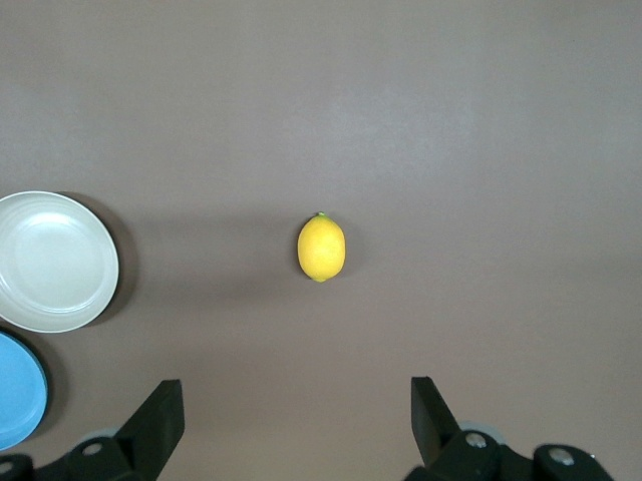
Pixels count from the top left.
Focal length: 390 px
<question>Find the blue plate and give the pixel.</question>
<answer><15, 392></answer>
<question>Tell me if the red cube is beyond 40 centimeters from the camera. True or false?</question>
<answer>not in this picture</answer>
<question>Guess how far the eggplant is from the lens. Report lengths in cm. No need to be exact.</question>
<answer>not found</answer>
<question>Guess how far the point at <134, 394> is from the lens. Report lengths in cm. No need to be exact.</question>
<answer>59</answer>
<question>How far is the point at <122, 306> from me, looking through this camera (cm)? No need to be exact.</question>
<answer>56</answer>
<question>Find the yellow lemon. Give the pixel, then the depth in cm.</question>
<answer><321, 249>, 49 centimeters</answer>
